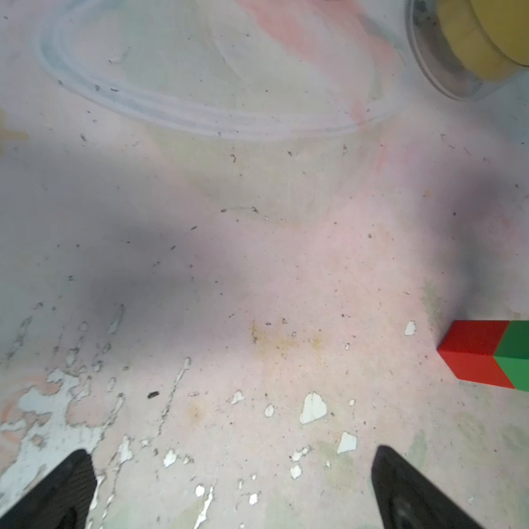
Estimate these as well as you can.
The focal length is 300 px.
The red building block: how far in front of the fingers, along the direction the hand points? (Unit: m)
Roughly 0.114 meters
